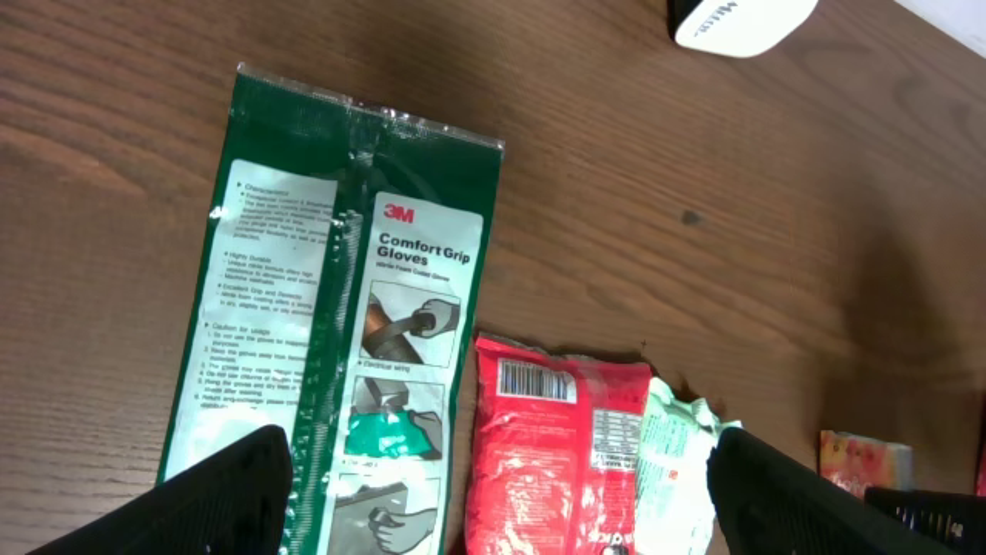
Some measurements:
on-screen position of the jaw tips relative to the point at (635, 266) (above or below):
below
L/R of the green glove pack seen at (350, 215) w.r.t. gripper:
left
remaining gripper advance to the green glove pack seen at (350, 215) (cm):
16.9
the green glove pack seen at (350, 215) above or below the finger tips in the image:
above
